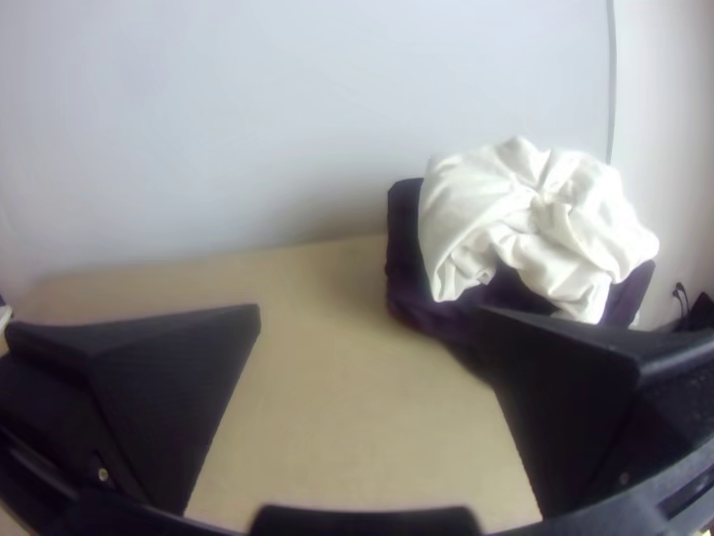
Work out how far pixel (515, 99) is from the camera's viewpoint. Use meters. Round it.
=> 0.55
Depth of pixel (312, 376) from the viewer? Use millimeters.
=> 371
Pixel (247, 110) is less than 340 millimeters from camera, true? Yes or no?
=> No
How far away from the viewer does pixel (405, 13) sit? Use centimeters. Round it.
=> 46
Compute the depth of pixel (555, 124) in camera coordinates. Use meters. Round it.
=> 0.58
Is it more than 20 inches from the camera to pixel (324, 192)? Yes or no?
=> Yes
